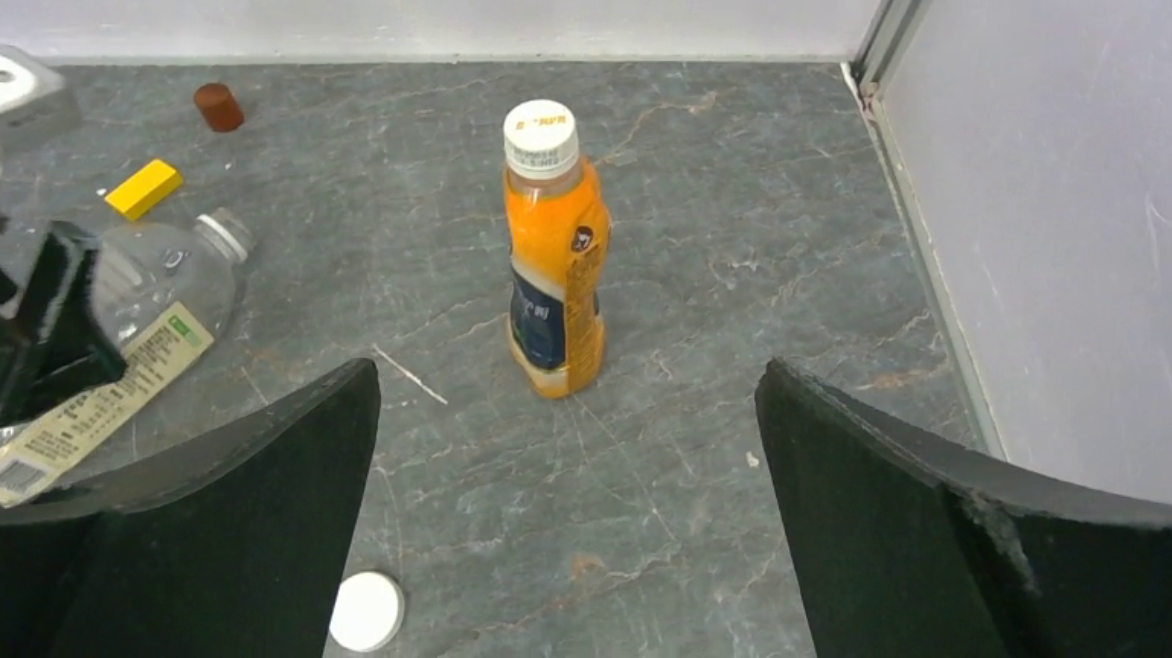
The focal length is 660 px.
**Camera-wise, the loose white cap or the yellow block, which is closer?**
The loose white cap.

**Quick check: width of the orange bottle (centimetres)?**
Roughly 4.5 cm.

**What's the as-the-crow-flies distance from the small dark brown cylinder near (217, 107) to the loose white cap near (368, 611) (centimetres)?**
Roughly 41.4 cm.

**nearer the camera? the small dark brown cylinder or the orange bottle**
The orange bottle.

